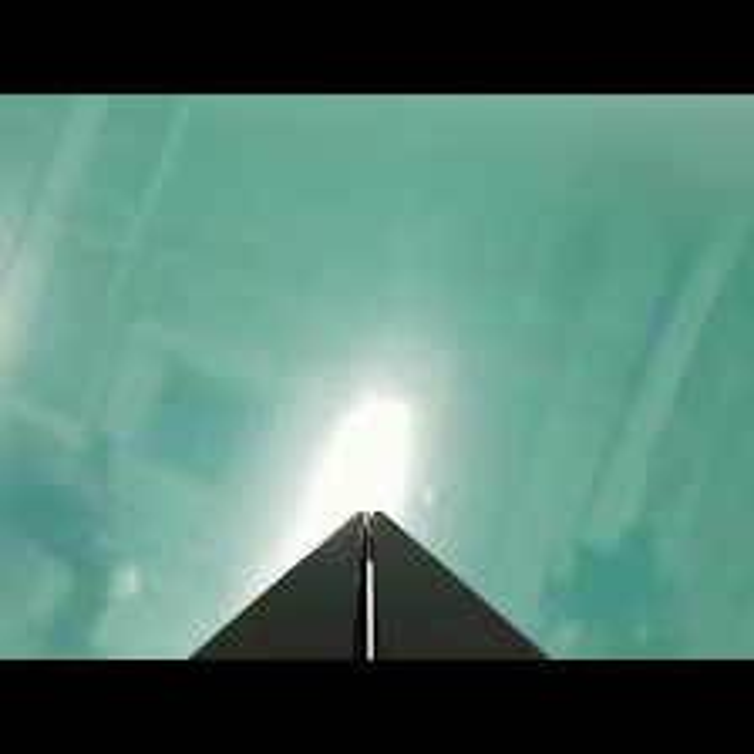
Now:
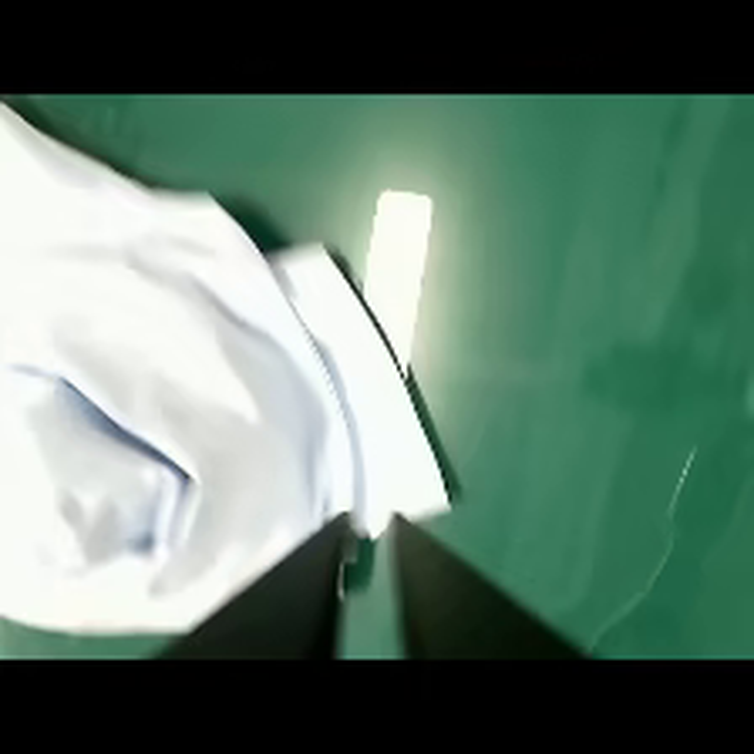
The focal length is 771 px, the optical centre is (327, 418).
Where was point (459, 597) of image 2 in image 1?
on the gripper
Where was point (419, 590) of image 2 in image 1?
on the gripper
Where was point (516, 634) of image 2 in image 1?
on the gripper
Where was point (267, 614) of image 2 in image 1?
on the gripper
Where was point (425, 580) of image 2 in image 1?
on the gripper
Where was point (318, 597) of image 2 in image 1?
on the gripper
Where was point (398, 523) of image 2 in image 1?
on the gripper
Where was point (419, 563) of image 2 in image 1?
on the gripper
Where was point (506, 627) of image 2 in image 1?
on the gripper
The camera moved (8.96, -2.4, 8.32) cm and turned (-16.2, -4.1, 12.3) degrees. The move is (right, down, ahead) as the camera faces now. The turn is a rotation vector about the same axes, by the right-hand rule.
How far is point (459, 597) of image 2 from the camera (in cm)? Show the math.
Match in image 1: it moves with the camera, so can't triangulate
Depth ≈ 12.1 cm
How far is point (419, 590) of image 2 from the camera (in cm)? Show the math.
Match in image 1: it moves with the camera, so can't triangulate
Depth ≈ 12.7 cm
